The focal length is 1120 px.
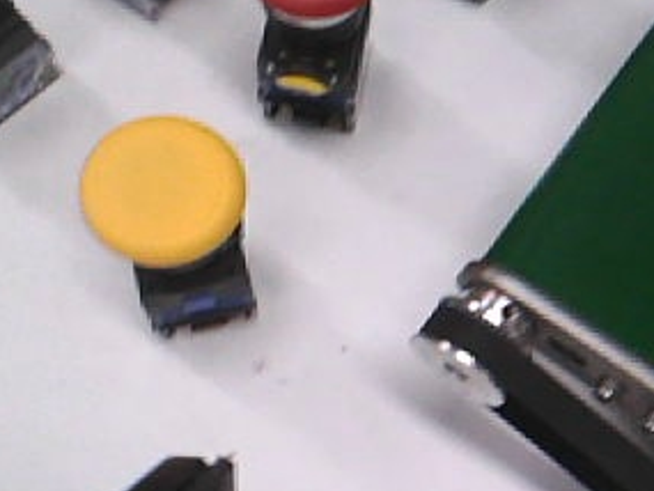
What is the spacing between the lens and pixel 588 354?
0.878 feet

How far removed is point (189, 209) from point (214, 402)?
80mm

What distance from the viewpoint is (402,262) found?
0.35 meters

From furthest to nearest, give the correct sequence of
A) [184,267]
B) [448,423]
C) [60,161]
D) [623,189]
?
[60,161]
[448,423]
[184,267]
[623,189]

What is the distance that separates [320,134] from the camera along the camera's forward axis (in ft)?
1.18

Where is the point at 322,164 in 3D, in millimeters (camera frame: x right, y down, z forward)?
(-1, -25, 357)

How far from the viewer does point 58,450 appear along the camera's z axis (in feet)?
1.07

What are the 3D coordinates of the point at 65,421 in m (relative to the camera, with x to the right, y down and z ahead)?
(-0.072, 0.050, 0.331)

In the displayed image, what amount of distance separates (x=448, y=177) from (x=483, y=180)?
1.1 centimetres

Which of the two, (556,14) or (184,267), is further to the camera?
(556,14)

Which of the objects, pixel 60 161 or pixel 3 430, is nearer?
pixel 3 430

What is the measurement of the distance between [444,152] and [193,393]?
0.11 metres

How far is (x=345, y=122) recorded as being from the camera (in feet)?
1.16

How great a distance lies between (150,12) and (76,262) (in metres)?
0.08

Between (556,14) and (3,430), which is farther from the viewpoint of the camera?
(556,14)

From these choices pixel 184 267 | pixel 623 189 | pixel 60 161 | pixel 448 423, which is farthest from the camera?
pixel 60 161

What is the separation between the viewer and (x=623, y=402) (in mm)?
272

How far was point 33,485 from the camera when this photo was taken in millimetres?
325

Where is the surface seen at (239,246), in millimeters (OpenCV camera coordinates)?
(-23, 0, 304)

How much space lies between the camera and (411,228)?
1.146 feet

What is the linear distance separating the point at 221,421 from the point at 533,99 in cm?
14.2

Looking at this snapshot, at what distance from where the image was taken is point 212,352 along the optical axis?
0.34 m

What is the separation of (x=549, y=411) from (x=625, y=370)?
0.02 meters
